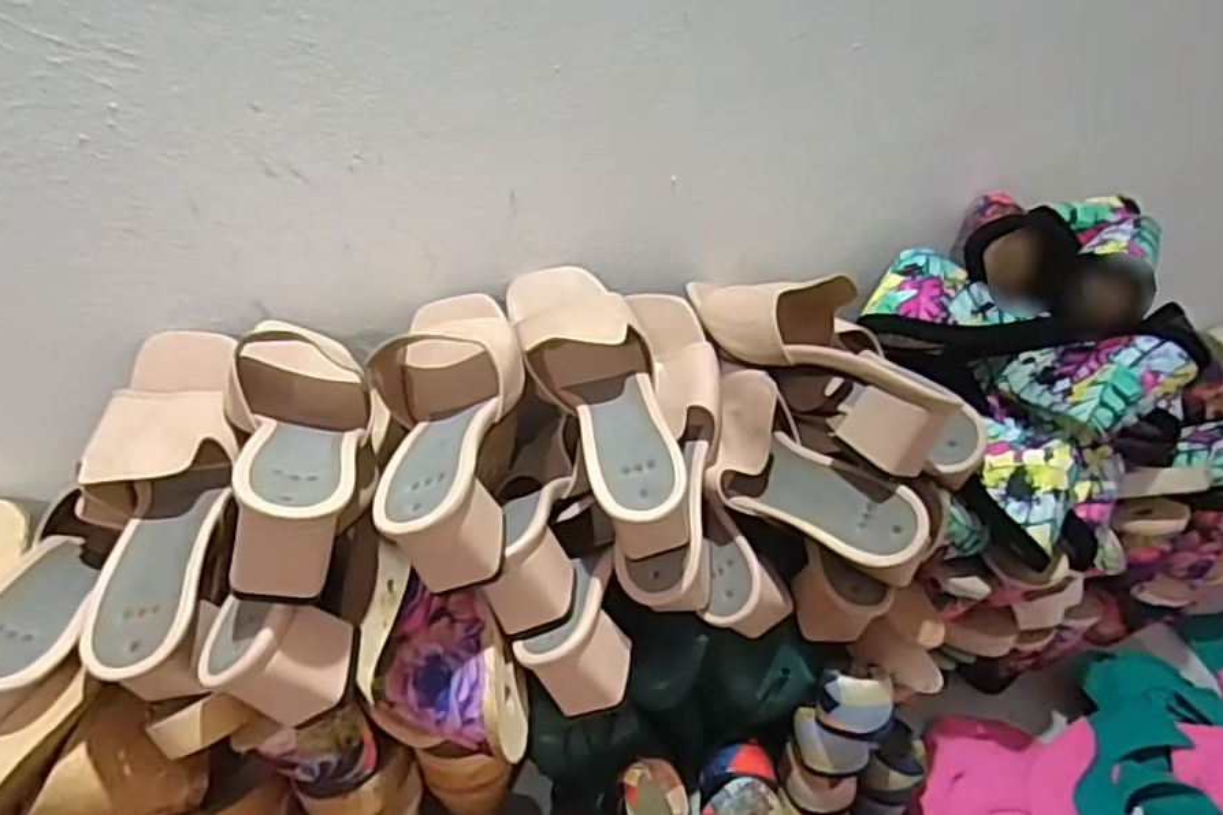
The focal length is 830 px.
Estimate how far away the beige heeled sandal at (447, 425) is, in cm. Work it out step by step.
Opposite edges: (443, 298), (455, 589)
Real size ≈ 18.5 cm
Size in the image = √((455 - 443)² + (589 - 298)²) = 291 px
Distance from the camera = focal length × real size / size in the image = 830 × 18.5 / 291 = 52.8 cm
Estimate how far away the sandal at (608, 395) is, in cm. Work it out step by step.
Opposite edges: (547, 268), (672, 550)
Real size ≈ 21.1 cm
Size in the image = √((672 - 547)² + (550 - 268)²) = 308 px
Distance from the camera = focal length × real size / size in the image = 830 × 21.1 / 308 = 56.9 cm
